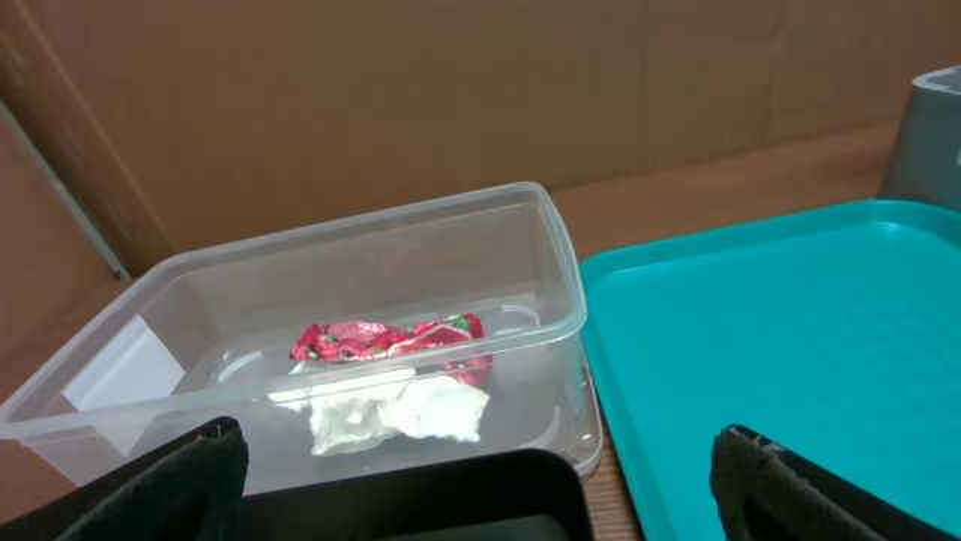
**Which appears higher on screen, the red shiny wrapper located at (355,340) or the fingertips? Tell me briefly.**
The red shiny wrapper located at (355,340) is higher in the image.

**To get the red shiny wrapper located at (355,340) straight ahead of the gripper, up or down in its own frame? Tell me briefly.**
It's down.

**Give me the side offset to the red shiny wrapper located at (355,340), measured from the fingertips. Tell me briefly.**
Estimate: 91 mm left.

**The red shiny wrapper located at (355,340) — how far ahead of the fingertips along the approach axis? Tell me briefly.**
225 mm more.

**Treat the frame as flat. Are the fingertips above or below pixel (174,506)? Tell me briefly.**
The fingertips appear above pixel (174,506) in the frame.

